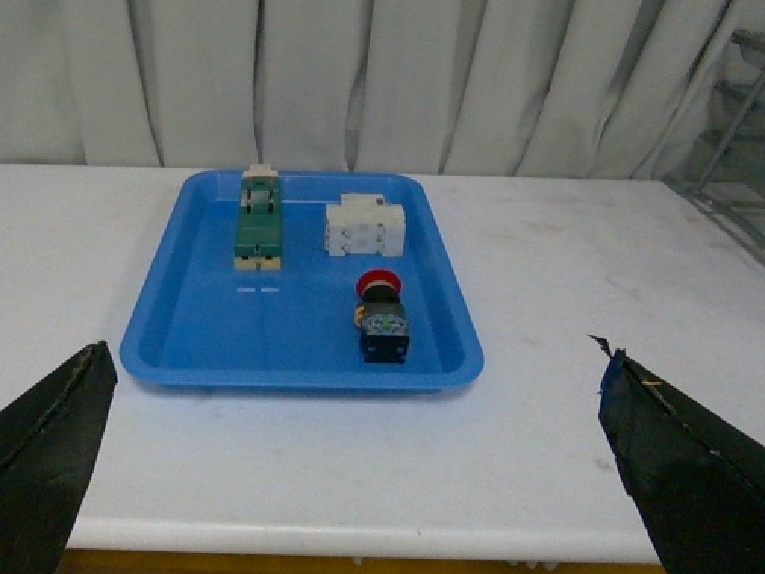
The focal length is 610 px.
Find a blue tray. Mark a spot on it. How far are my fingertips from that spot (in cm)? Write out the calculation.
Where the fingertips would meet: at (347, 349), depth: about 10.2 cm
Blue tray: at (212, 326), depth: about 50.7 cm
Ahead = object depth - fingertip depth = 50.7 - 10.2 = 40.5 cm
Right of the fingertips: about -7.7 cm
Down from the fingertips: about 6.6 cm
Distance = sqrt(ahead^2 + right^2 + down^2) = sqrt(40.5^2 + (-7.7)^2 + 6.6^2) = 41.8 cm
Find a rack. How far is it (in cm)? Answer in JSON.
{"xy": [735, 187], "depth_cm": 68.5}
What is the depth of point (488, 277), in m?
0.576
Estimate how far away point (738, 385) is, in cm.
46.3
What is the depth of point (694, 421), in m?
0.080
